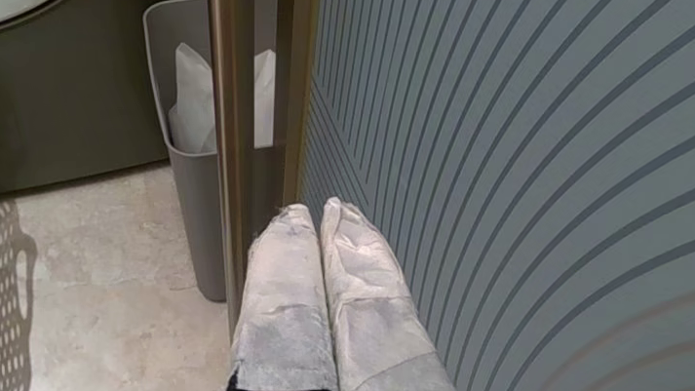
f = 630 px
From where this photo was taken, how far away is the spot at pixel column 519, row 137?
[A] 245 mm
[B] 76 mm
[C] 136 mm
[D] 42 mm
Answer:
[A] 245 mm
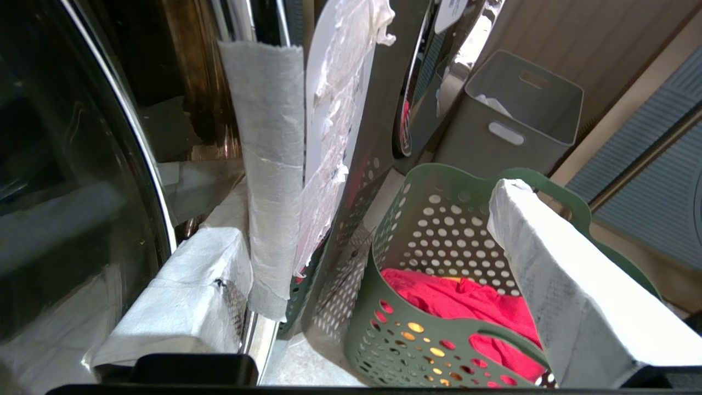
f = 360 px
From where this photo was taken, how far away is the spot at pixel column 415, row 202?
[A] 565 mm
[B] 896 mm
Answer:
[A] 565 mm
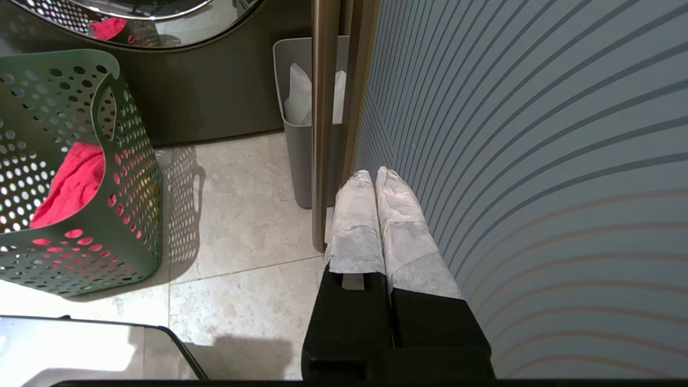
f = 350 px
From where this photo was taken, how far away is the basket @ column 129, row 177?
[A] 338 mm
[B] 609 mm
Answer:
[B] 609 mm
